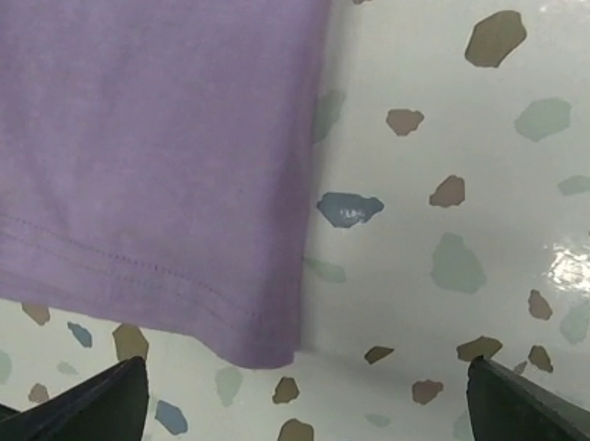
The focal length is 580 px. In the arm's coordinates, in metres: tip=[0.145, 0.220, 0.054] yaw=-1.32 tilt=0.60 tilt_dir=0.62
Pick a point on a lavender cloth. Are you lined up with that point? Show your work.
Lavender cloth: at (121, 178)
Where the gripper would land if lowered vertically: (340, 318)
Offset right in the picture ≈ -0.073 m
Offset up in the picture ≈ 0.044 m
Picture right, in the arm's axes = (cos(yaw), sin(yaw)) = (cos(-1.32), sin(-1.32)) = (0.248, -0.969)
Picture up, in the arm's axes = (-sin(yaw), cos(yaw)) = (0.969, 0.248)
Move = offset right × picture right + offset up × picture up = -0.073 × (0.248, -0.969) + 0.044 × (0.969, 0.248) = (0.025, 0.082) m
Goal = tip + move = (0.145, 0.220) + (0.025, 0.082) = (0.170, 0.302) m
Distance to move = √(0.025² + 0.082²) = 0.086 m
Lined up (within 0.02 m)? 0.086 ≥ 0.02, so no
